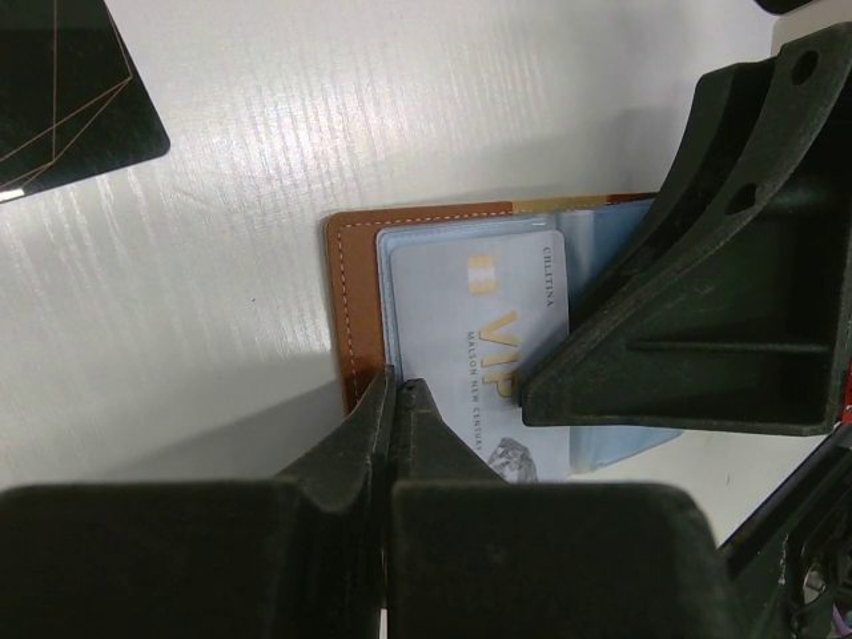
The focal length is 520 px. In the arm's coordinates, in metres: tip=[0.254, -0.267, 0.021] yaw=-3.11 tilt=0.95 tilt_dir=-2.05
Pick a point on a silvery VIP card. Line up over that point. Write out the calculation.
Silvery VIP card: at (483, 300)
Spot straight below the gripper: (391, 386)
Gap right in the picture ≈ 0.023 m
Gap up in the picture ≈ 0.026 m
Picture right, in the arm's axes = (cos(yaw), sin(yaw)) = (cos(-3.11), sin(-3.11)) = (-1.000, -0.032)
Picture up, in the arm's axes = (-sin(yaw), cos(yaw)) = (0.032, -1.000)
Move = gap right × picture right + gap up × picture up = 0.023 × (-1.000, -0.032) + 0.026 × (0.032, -1.000) = (-0.022, -0.027) m
Target = tip + move = (0.254, -0.267) + (-0.022, -0.027) = (0.232, -0.294) m
Distance to move = √((-0.022)² + (-0.027)²) = 0.035 m
Lined up before moving (within 0.02 m)? 0.035 ≥ 0.02, so no
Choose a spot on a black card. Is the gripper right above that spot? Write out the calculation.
Black card: at (77, 116)
Spot straight below the gripper: (391, 386)
Gap right in the picture ≈ -0.075 m
Gap up in the picture ≈ 0.066 m
Picture right, in the arm's axes = (cos(yaw), sin(yaw)) = (cos(-3.11), sin(-3.11)) = (-1.000, -0.032)
Picture up, in the arm's axes = (-sin(yaw), cos(yaw)) = (0.032, -1.000)
Move = gap right × picture right + gap up × picture up = -0.075 × (-1.000, -0.032) + 0.066 × (0.032, -1.000) = (0.077, -0.064) m
Target = tip + move = (0.254, -0.267) + (0.077, -0.064) = (0.331, -0.331) m
Distance to move = √(0.077² + (-0.064)²) = 0.100 m
Lined up (within 0.02 m)? 0.100 ≥ 0.02, so no
